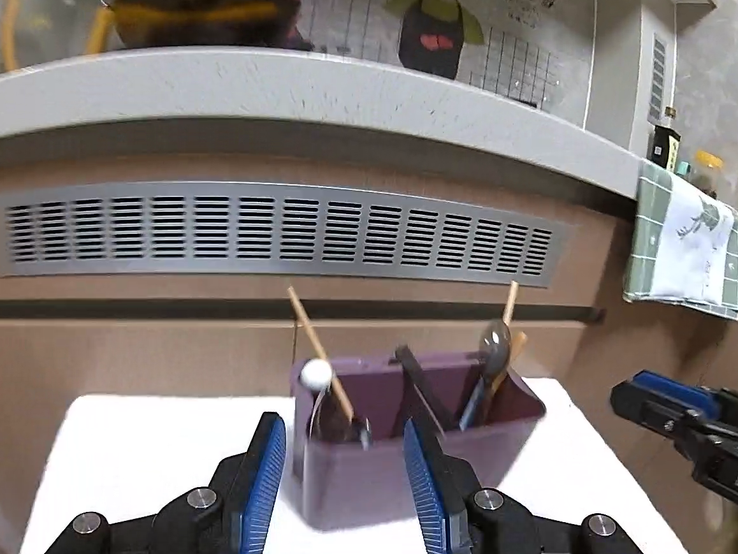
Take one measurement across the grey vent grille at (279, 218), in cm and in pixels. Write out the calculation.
Physical size ≈ 7.8 cm
Edges: (278, 273), (280, 184)
Apparent size = √((280 - 278)² + (273 - 184)²) = 89 px
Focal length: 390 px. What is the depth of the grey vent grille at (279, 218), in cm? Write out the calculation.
Depth = focal length · physical size / apparent size = 390 · 7.8 / 89 = 34.2 cm
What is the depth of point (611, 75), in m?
0.760
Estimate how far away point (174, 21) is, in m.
0.365
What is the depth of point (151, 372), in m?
0.363
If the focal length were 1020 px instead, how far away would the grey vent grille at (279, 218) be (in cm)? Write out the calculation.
Depth = focal length · physical size / apparent size = 1020 · 7.8 / 89 = 89.4 cm
